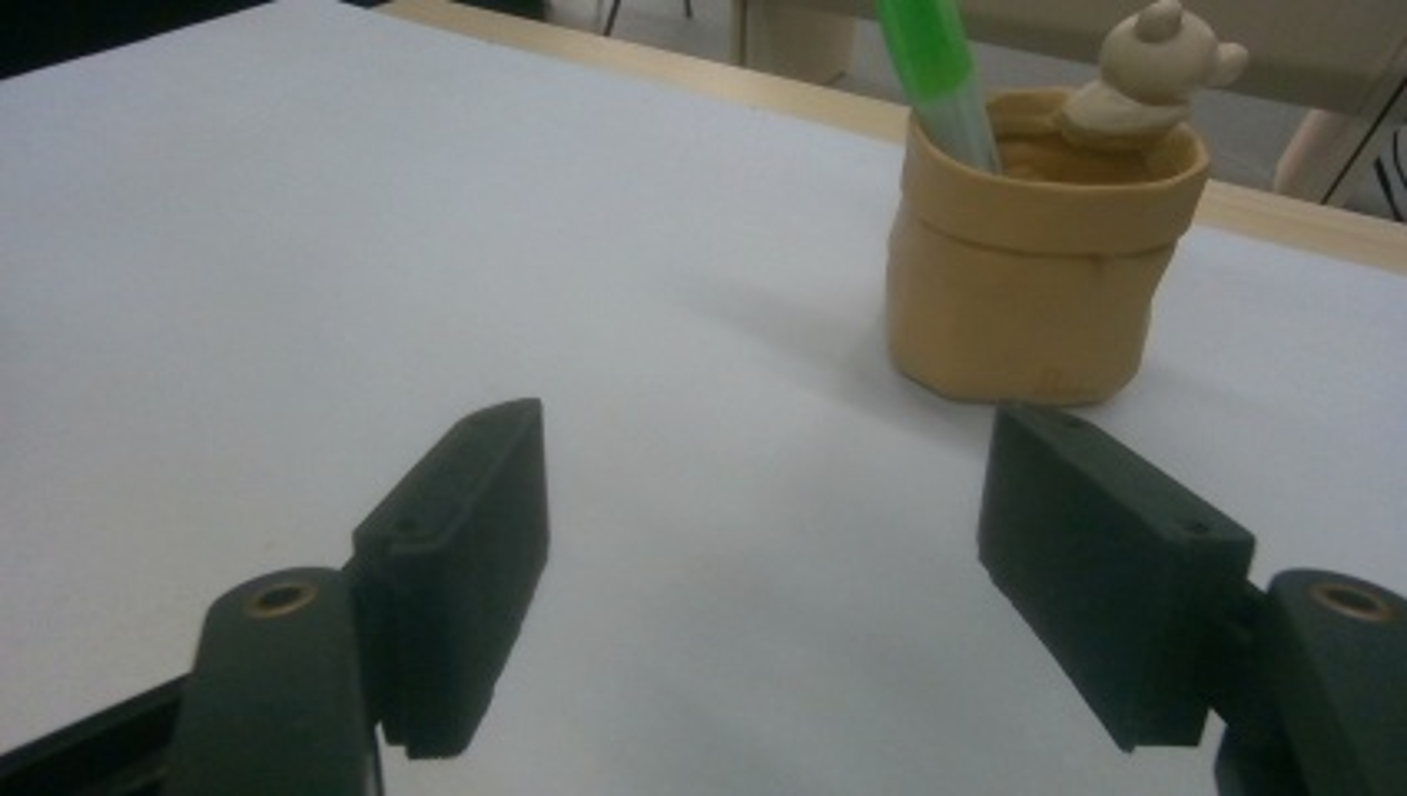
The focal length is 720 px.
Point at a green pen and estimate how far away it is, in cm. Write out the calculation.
Location: (934, 77)
Edge pixels: (908, 95), (974, 74)
Apparent size = √((974 − 908)² + (95 − 74)²) = 69 px
Real size ≈ 1.8 cm
Depth = focal length × real size / apparent size = 720 × 1.8 / 69 = 18.8 cm
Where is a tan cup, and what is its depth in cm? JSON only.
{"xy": [1040, 263], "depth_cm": 18.8}
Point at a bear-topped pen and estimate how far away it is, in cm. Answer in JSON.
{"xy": [1153, 77], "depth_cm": 18.9}
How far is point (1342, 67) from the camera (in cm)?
118.6
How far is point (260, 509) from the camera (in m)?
0.20
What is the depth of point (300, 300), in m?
0.27
